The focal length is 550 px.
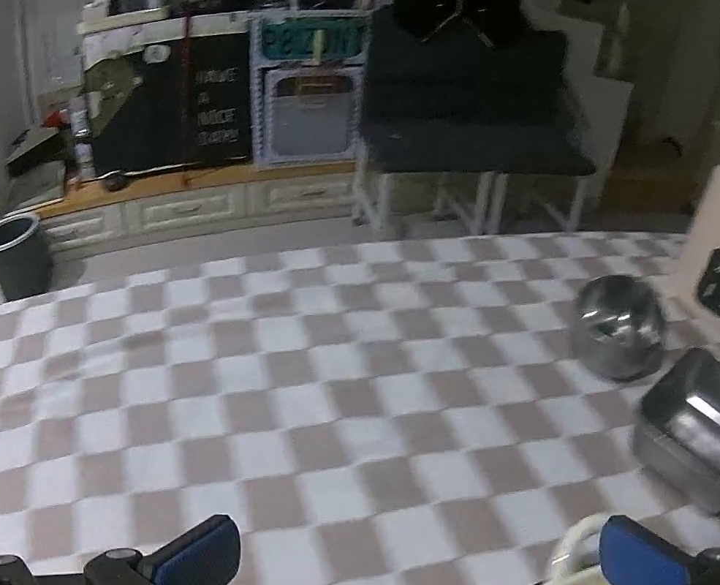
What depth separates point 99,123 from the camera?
1810 millimetres

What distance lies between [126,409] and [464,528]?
0.852 feet

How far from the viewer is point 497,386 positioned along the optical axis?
412mm

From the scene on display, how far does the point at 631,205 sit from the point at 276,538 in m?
2.718

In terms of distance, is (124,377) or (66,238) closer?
(124,377)

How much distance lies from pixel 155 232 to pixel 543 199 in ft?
5.123

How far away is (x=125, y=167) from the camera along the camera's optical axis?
1.919 m

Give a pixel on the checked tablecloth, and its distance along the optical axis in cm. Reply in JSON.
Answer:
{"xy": [201, 387], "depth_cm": 40.2}

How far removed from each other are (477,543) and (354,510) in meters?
0.080

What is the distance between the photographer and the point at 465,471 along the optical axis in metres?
0.346

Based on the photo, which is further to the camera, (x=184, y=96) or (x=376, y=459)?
(x=184, y=96)

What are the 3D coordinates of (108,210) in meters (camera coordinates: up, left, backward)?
(0.339, 0.950, -1.908)

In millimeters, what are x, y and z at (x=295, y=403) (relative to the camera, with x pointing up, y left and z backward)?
(-80, 48, -392)

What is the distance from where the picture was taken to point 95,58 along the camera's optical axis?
5.480ft

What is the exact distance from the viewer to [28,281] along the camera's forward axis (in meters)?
1.735

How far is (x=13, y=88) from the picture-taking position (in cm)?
180.9

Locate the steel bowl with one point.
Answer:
[618,336]

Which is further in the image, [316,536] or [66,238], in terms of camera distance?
[66,238]

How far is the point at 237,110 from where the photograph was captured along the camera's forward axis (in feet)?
6.255
